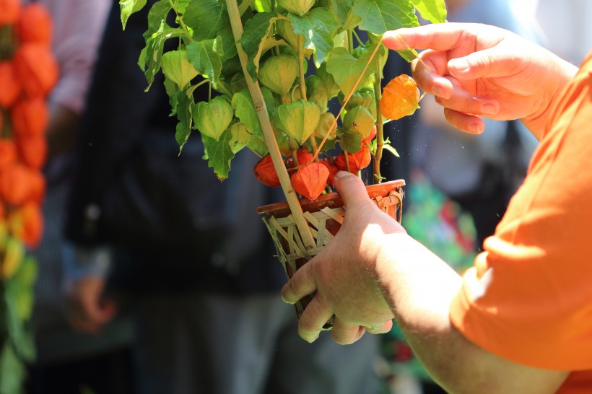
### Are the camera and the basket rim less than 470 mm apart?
No

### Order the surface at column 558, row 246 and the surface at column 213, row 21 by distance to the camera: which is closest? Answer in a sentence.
The surface at column 558, row 246 is nearer the lens.

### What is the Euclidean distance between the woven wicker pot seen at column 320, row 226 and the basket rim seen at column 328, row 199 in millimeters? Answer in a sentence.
It comes to 27 mm.

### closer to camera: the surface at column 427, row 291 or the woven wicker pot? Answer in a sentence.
The surface at column 427, row 291 is closest.

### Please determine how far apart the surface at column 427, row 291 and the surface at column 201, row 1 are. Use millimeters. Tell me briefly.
Somewhere around 343 mm.

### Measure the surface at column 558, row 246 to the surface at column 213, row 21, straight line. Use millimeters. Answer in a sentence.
It's about 393 mm.

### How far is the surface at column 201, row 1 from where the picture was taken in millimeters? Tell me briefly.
931 mm, roughly.

